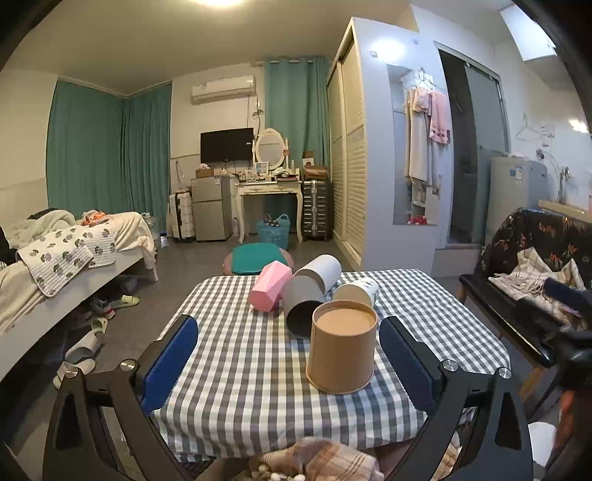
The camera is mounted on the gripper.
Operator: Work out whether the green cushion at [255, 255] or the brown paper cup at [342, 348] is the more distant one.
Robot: the green cushion
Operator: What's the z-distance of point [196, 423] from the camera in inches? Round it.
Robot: 7 inches
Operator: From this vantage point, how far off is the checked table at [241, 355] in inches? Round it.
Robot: 12 inches
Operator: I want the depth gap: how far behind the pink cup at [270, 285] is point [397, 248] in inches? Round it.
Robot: 43 inches
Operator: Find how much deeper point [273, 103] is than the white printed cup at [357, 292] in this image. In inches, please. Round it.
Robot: 85 inches
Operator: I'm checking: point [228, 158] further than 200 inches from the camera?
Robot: no
